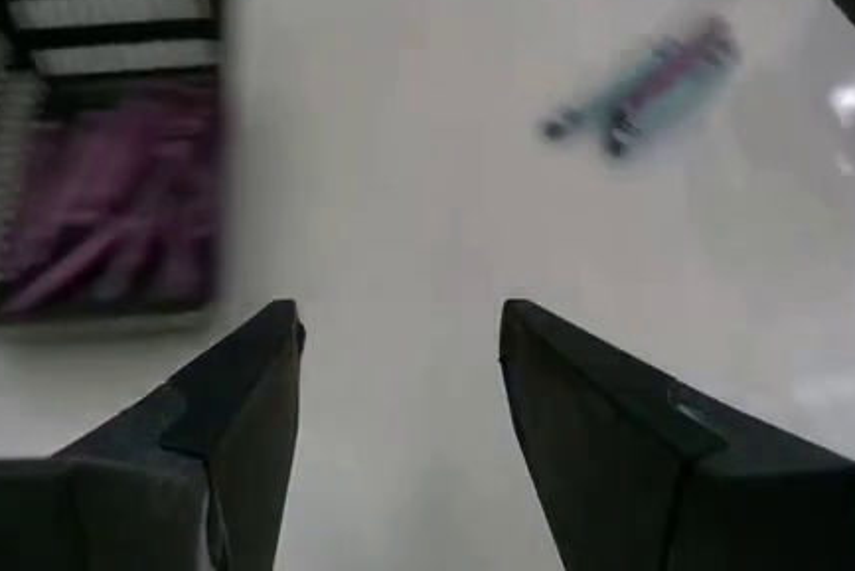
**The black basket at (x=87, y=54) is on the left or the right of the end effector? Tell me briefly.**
Left, judging by the image.

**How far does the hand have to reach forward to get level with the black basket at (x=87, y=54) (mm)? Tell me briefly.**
193mm.

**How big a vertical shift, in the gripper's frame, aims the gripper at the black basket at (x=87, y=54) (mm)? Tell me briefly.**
28mm up in the tool frame.

